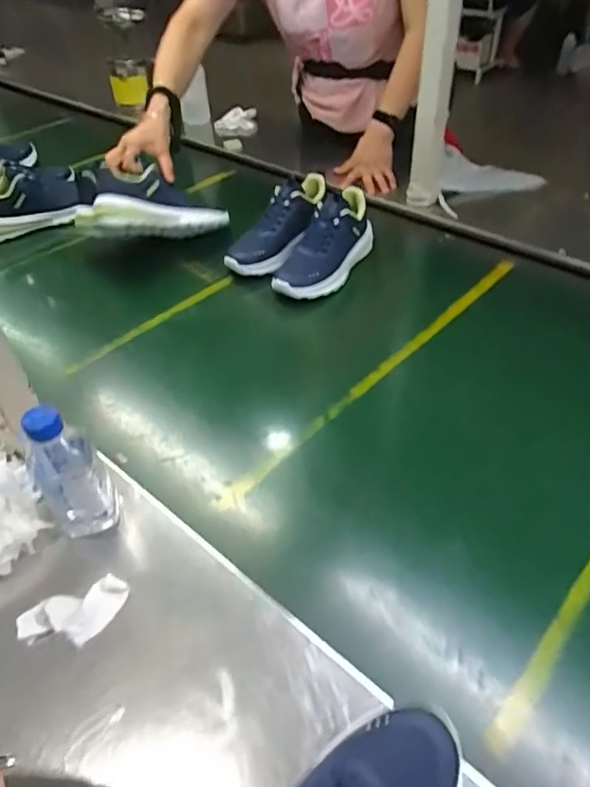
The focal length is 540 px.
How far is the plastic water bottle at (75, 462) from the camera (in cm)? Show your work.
Edge pixels: (32, 406), (101, 532)
Real size across the view: about 14.4 cm
Apparent size = sqrt((101 - 32)^2 + (532 - 406)^2) = 144 px
Distance = focal length * real size / apparent size = 540 * 14.4 / 144 = 54.0 cm
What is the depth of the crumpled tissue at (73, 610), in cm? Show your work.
Edge pixels: (16, 637), (129, 592)
Real size across the view: about 11.7 cm
Apparent size = sqrt((129 - 16)^2 + (637 - 592)^2) = 122 px
Distance = focal length * real size / apparent size = 540 * 11.7 / 122 = 51.8 cm
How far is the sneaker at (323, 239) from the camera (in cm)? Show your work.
Edge pixels: (362, 191), (291, 298)
Real size across the view: about 22.0 cm
Apparent size = sqrt((362 - 291)^2 + (298 - 191)^2) = 128 px
Distance = focal length * real size / apparent size = 540 * 22.0 / 128 = 92.8 cm
